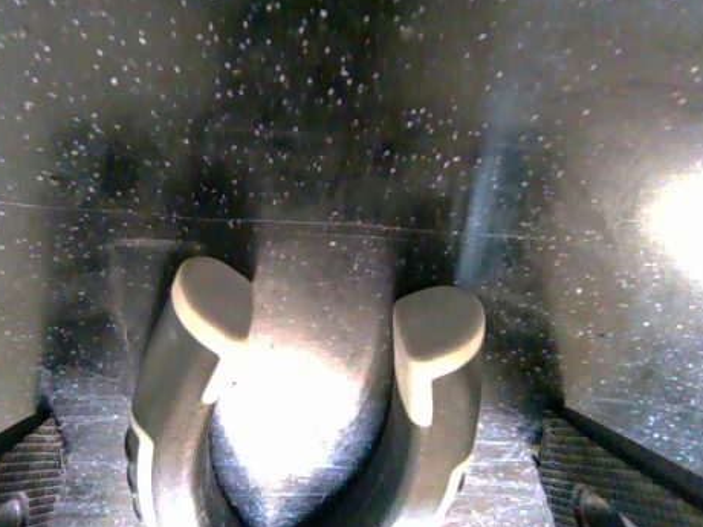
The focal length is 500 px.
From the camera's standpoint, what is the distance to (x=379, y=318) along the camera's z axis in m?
0.083

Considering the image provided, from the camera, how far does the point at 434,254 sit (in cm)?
7.8

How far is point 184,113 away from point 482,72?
3.9 cm

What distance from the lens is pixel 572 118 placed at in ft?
0.227

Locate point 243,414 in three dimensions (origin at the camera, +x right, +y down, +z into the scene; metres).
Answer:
(-0.020, 0.028, 0.091)

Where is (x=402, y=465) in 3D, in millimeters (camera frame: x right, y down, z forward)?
(8, 34, 84)

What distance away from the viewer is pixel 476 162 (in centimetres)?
7.1

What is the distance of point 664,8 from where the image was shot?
0.063m

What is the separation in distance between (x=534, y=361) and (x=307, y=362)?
40mm

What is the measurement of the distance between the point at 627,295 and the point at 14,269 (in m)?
0.098

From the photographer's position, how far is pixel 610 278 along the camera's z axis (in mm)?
83

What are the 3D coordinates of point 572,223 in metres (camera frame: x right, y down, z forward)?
(0.032, -0.006, 0.078)

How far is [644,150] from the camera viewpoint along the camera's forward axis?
0.238 feet

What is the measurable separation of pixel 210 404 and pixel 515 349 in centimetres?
5.3

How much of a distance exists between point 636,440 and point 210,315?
8.9 cm

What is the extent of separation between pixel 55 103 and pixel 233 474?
0.077m

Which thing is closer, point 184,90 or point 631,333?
point 184,90

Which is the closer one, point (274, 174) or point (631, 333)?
point (274, 174)

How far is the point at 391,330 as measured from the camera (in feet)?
0.276

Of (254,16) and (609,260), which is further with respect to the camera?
(609,260)

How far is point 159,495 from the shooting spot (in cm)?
8.0
